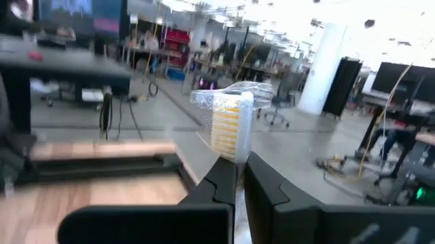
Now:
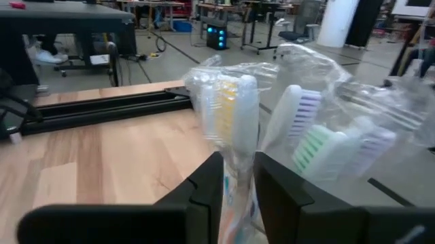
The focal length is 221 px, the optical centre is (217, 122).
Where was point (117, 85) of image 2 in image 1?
[105, 128]
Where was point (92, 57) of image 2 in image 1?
[83, 93]
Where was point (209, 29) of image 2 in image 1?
[201, 82]
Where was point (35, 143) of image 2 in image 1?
[26, 199]
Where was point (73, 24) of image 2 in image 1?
[81, 78]
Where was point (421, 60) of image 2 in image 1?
[385, 138]
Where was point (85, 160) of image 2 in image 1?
hidden
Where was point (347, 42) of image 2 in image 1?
[324, 111]
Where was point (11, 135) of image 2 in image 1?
[5, 189]
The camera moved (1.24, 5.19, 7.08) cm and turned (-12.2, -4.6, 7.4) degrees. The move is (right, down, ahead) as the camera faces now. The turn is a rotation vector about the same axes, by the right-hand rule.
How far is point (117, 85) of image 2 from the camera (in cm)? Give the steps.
Match in image 1: (105, 128)
Lens distortion: small
With the camera's turn undone = (105, 128) rotated by (12.2, 4.6, -7.4) degrees = (124, 94)
Disparity in y = 94 - 85 = 9 px, too small to triangulate
Depth by eye ≈ 123.8 cm
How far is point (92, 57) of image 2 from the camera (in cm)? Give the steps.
Match in image 1: (83, 93)
Lens distortion: small
With the camera's turn undone = (83, 93) rotated by (12.2, 4.6, -7.4) degrees = (96, 62)
Disparity in y = 62 - 57 = 5 px, too small to triangulate
Depth by eye ≈ 294.5 cm
